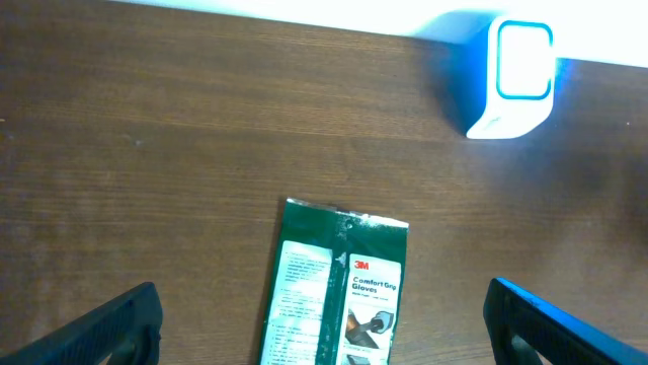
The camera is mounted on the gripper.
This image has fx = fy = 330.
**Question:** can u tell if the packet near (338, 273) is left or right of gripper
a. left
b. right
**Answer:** b.

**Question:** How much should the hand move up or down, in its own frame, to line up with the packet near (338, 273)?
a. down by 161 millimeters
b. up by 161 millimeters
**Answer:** a.

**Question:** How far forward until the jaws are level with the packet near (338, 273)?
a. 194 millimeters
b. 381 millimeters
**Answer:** a.

